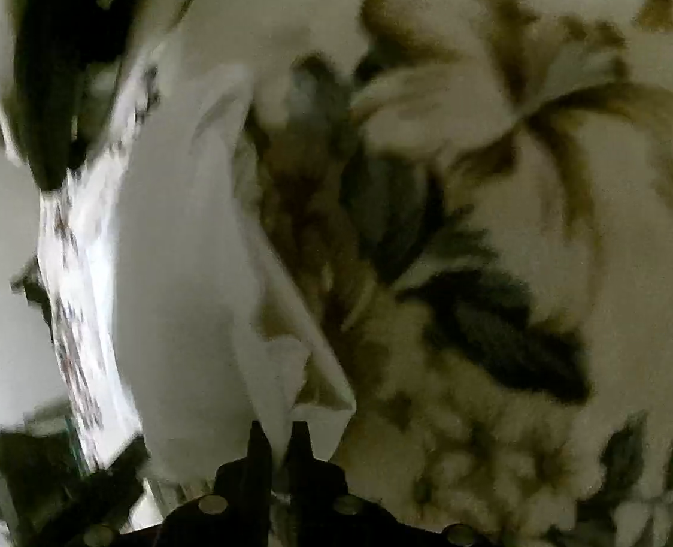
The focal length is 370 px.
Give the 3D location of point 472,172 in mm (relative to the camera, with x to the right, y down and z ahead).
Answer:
(42, -32, 105)

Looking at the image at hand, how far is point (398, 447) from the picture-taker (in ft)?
0.397

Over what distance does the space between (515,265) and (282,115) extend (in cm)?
11.4

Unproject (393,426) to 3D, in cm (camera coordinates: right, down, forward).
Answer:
(2.2, 5.3, 12.3)

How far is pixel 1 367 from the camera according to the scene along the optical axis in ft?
3.774

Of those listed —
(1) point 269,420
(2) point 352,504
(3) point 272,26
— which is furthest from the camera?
(3) point 272,26

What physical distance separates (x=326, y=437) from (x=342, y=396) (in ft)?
0.056

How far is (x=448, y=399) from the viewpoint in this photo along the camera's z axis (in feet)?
0.359

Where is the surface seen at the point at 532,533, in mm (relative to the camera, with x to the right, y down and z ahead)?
(68, 77, 85)

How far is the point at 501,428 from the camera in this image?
98 millimetres

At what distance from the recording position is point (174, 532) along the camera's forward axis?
0.054 m

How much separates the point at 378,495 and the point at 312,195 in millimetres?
120

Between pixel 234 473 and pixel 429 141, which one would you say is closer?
pixel 234 473

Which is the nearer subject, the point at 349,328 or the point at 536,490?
the point at 536,490

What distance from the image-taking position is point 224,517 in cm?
6.1

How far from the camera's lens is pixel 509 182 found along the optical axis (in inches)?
3.86

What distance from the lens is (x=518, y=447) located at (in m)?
0.093

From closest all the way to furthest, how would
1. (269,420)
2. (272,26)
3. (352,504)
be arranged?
(352,504), (269,420), (272,26)

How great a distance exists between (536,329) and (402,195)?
0.194ft

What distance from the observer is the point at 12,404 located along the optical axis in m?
1.139

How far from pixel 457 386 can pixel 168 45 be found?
0.952ft

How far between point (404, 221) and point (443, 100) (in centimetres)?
4.4

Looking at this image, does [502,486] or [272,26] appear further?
[272,26]
